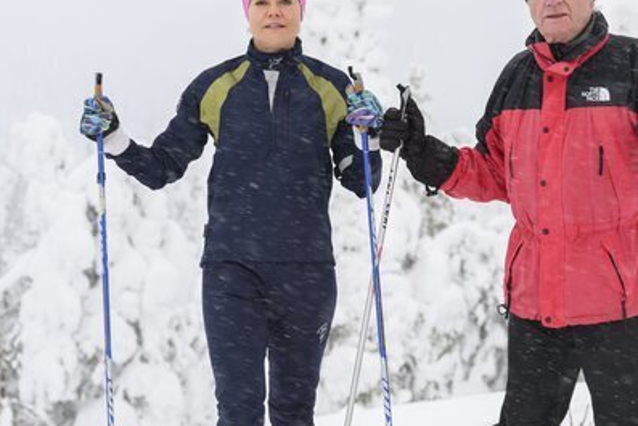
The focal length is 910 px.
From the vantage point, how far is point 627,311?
3227mm

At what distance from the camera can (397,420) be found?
7.22m

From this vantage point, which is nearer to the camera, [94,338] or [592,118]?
[592,118]

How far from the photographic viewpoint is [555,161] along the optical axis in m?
3.34

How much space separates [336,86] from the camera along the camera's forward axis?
155 inches

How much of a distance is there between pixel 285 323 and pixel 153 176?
841mm

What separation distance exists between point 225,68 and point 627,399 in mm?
2117

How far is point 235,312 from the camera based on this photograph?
3.72 metres

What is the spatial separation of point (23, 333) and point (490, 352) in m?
8.92

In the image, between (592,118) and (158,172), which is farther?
(158,172)

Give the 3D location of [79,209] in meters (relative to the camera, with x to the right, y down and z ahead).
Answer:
(-4.43, -0.04, 17.76)

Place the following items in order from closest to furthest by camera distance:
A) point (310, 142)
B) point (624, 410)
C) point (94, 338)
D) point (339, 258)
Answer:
point (624, 410)
point (310, 142)
point (339, 258)
point (94, 338)

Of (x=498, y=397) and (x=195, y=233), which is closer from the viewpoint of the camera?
(x=498, y=397)

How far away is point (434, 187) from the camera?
12.4ft

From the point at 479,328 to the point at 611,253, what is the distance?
13355mm

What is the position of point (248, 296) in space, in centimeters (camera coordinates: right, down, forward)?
(-28, 34, 374)

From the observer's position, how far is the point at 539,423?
344cm

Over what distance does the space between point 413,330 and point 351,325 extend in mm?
1196

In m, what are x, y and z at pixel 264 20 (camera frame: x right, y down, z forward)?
(-0.22, -0.80, 3.89)

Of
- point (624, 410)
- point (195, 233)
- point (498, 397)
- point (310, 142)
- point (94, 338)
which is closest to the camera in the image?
point (624, 410)

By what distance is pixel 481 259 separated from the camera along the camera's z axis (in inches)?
644

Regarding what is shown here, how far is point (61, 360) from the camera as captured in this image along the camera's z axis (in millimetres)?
17863

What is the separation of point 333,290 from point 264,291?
0.29 metres
